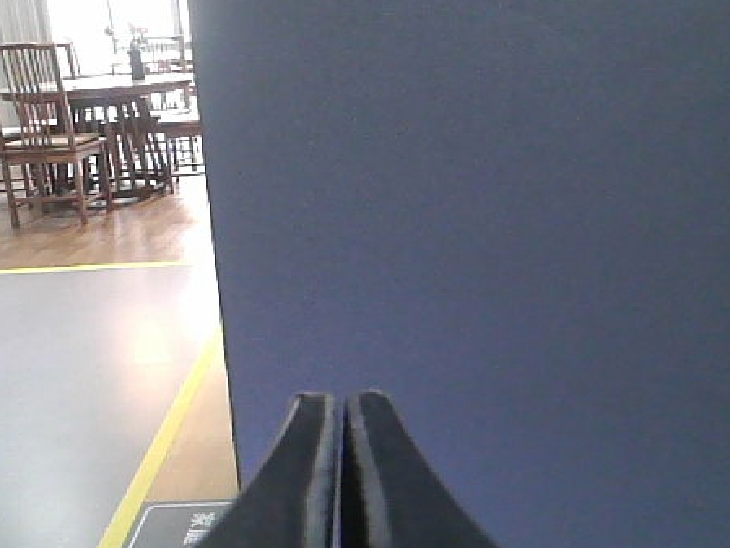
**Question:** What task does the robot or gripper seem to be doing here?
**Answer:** The gripper is facing a large dark panel, but the exact task isn't clear.

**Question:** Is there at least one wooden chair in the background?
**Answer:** Yes, there is

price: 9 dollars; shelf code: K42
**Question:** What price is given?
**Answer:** 9 dollars

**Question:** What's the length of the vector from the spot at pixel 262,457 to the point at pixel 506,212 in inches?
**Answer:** 9.6 in

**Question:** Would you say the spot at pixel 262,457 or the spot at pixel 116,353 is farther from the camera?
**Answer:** the spot at pixel 116,353

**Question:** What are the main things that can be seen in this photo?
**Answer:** Wooden chairs, tables, a dark flat panel, yellow floor lines, gripper fingers

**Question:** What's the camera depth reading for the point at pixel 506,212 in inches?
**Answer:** 20.2 in

